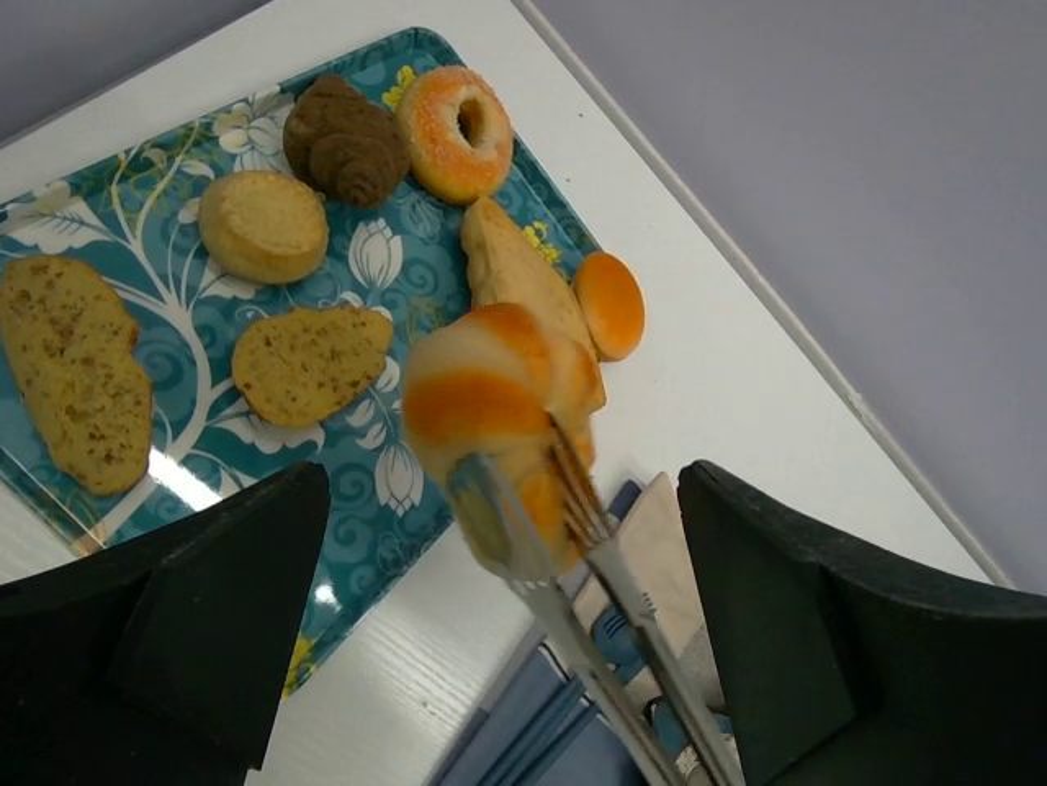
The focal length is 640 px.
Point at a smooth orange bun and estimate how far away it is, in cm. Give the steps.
Pixel: (611, 305)
Endpoints: (593, 252), (631, 352)
Size in the image = √((631 − 593)² + (352 − 252)²) = 107 px
True size ≈ 7.6 cm
Distance = focal length × true size ÷ size in the image = 640 × 7.6 ÷ 107 = 45.5 cm
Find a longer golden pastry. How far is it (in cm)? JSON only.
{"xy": [521, 279], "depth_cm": 39.7}
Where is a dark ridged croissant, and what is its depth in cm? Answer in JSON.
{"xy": [346, 138], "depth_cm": 34.4}
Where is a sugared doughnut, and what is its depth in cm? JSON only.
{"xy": [457, 131], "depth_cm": 41.5}
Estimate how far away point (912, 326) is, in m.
0.590
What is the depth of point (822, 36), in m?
0.460
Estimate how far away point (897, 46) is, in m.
0.441
